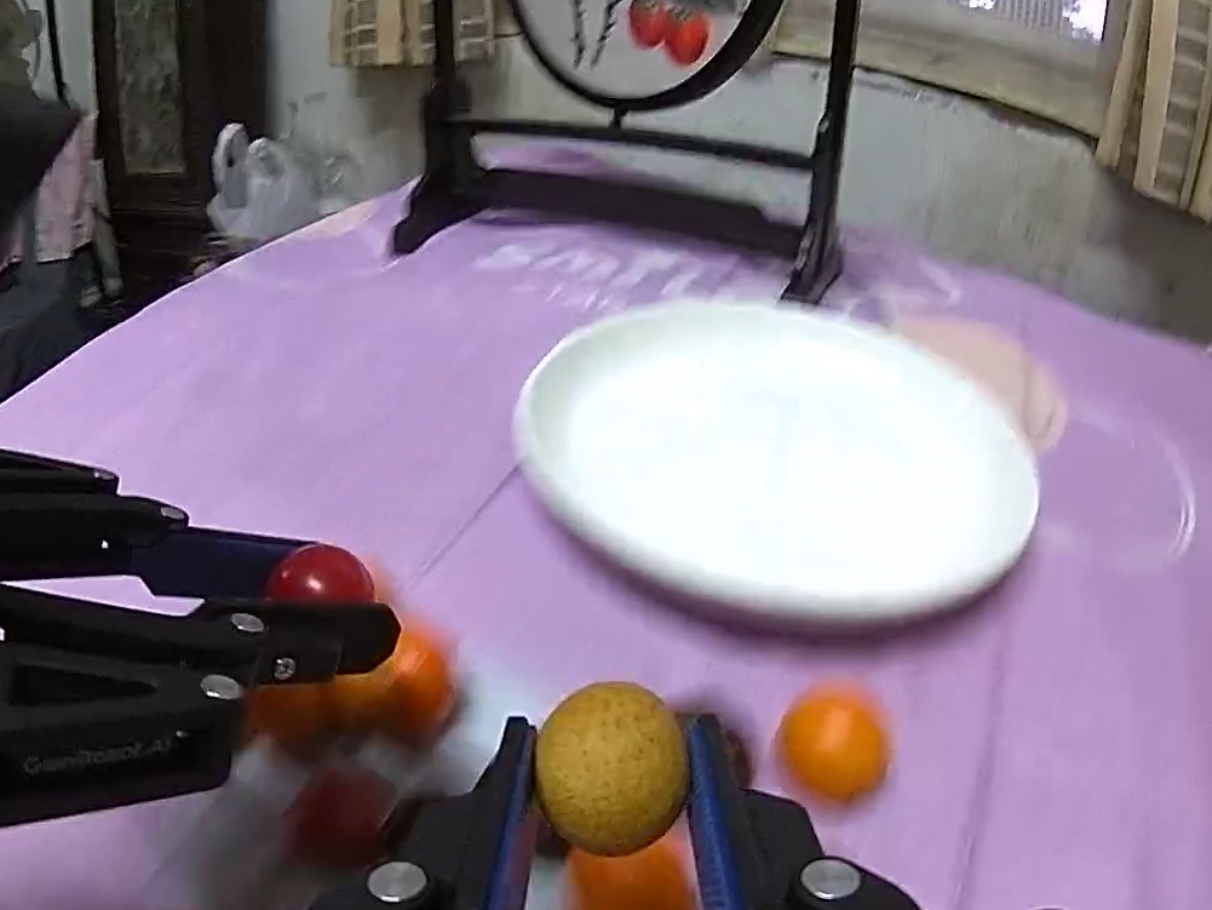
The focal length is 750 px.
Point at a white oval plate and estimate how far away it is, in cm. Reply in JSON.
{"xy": [783, 463], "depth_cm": 36.8}
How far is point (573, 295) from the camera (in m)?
0.50
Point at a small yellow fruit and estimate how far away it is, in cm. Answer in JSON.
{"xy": [609, 768], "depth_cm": 10.6}
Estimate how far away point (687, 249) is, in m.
0.57
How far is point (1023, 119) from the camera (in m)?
0.82
